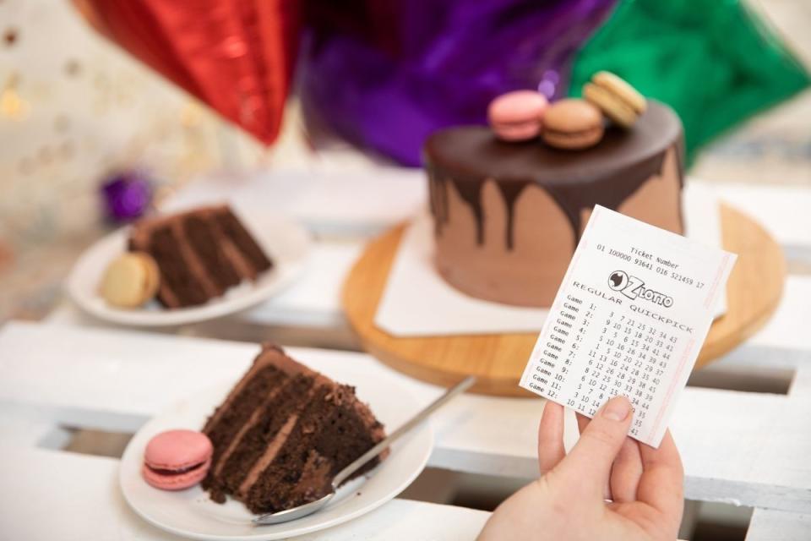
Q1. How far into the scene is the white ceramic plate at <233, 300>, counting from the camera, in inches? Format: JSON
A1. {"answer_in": 38.2}

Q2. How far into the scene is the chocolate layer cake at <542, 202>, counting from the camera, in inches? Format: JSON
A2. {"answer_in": 34.3}

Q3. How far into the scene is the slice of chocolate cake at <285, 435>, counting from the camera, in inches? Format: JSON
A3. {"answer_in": 31.0}

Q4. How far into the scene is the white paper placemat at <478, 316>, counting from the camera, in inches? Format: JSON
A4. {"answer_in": 35.9}

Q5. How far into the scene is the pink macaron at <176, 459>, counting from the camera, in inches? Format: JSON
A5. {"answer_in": 30.4}

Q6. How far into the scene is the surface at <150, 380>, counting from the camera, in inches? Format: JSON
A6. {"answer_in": 35.7}

